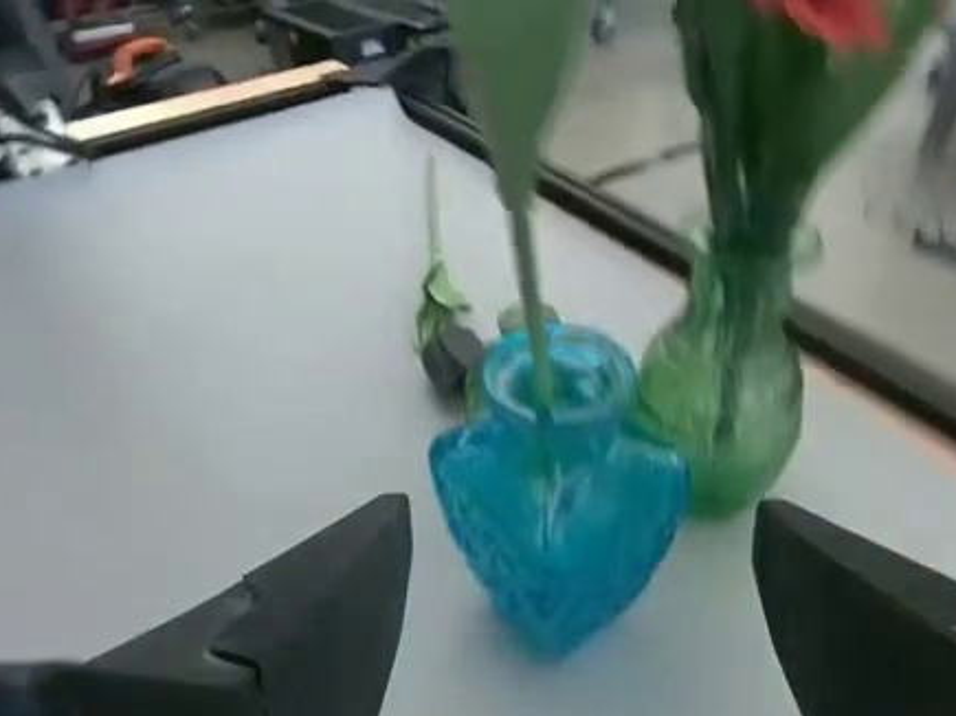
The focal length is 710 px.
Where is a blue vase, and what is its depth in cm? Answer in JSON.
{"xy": [565, 495], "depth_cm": 21.7}
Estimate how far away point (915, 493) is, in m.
0.343
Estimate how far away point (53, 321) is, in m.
0.460
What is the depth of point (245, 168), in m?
0.618
